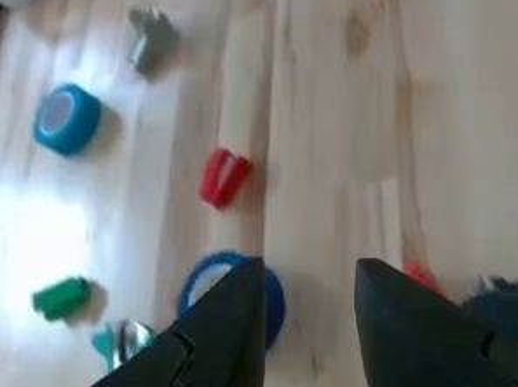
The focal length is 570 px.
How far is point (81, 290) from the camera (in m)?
0.42
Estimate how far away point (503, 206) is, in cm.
29.0
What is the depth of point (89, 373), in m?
0.40
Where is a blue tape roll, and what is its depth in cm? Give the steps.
Pixel: (67, 122)
Edge pixels: (52, 149), (82, 90)
Size in the image = sqrt((82 - 52)**2 + (149 - 90)**2) = 66 px
True size ~ 5.8 cm
Distance from the camera = focal length * true size / size in the image = 570 * 5.8 / 66 = 50.1 cm
